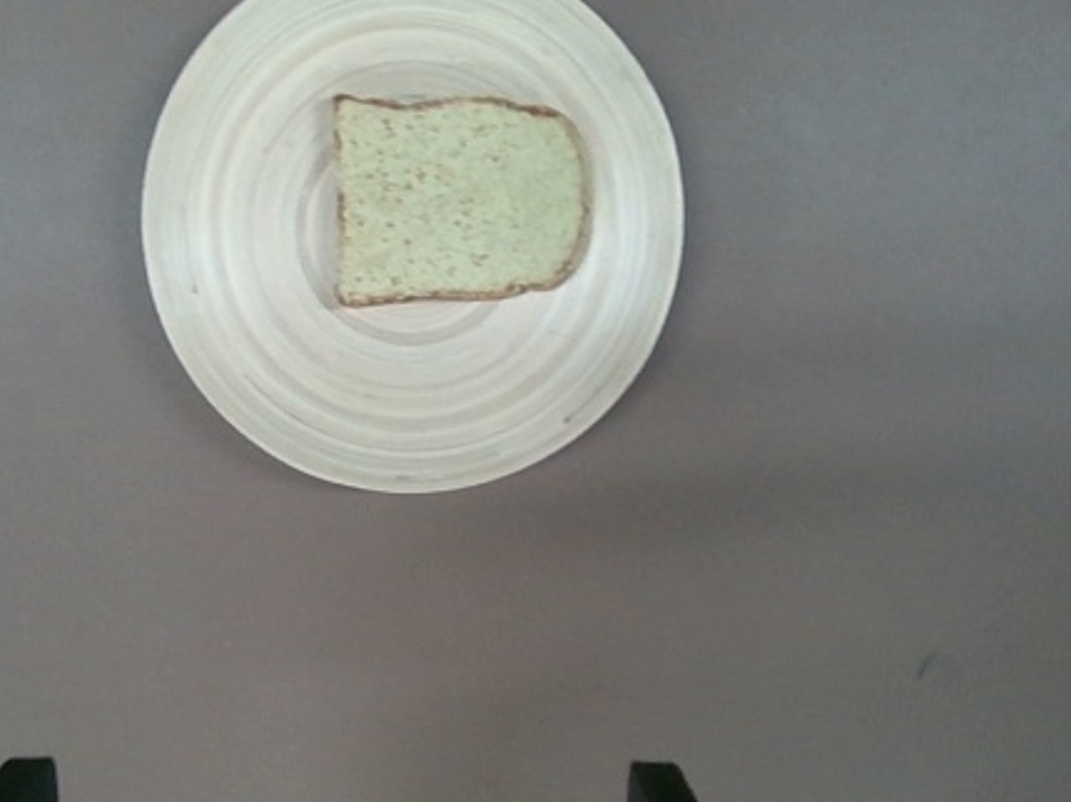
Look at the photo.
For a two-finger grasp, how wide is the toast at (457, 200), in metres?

0.140

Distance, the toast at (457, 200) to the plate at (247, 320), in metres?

0.139

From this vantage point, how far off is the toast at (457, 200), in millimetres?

547

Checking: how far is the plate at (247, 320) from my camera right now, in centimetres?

56.7

